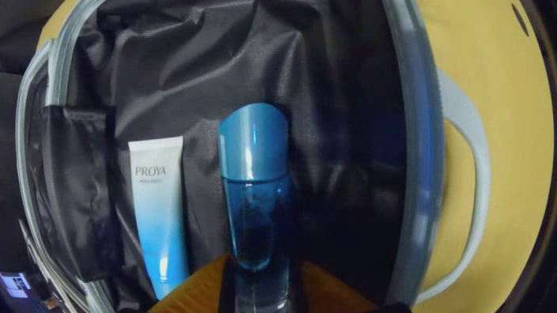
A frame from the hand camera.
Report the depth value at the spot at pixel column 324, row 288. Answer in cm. 11 centimeters
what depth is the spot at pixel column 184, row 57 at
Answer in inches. 7 inches
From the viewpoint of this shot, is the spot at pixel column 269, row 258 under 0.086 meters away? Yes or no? no
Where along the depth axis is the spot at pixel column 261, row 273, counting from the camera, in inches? 5 inches
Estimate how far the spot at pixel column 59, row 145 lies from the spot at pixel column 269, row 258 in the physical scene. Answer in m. 0.19 meters
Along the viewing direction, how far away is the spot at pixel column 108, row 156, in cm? 19 centimeters
